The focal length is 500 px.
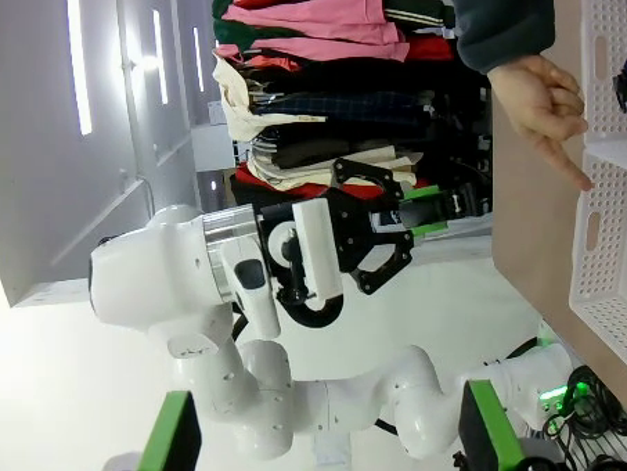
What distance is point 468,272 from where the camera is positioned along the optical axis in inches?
77.72

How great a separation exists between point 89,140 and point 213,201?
2.396 metres

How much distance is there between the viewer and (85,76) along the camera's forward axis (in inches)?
109.58

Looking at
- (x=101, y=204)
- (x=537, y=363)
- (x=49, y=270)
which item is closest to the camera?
(x=537, y=363)

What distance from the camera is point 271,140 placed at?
185.0 centimetres

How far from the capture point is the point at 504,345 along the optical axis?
2095 millimetres

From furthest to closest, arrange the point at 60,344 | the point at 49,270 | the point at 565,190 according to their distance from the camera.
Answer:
1. the point at 49,270
2. the point at 60,344
3. the point at 565,190

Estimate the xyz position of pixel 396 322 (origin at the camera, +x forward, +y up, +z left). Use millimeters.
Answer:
(2027, -355, -341)

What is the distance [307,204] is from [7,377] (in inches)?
87.86

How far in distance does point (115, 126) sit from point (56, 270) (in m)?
1.346

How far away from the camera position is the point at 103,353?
1.924 metres

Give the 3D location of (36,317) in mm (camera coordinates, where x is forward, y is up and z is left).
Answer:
(1868, -335, 1163)

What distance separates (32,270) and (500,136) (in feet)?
6.789

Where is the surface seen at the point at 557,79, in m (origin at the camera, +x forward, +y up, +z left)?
(0.410, 0.145, -0.223)

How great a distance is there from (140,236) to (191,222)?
52mm

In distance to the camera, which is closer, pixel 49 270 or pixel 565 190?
pixel 565 190

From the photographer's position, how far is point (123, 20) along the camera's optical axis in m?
3.429

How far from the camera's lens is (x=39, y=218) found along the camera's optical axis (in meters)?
2.196

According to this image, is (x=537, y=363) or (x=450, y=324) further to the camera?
(x=450, y=324)

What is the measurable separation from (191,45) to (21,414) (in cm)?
421.7

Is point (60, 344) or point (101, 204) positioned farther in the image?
point (101, 204)

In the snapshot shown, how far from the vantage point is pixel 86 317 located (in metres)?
1.869

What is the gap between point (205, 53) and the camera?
542.2 cm
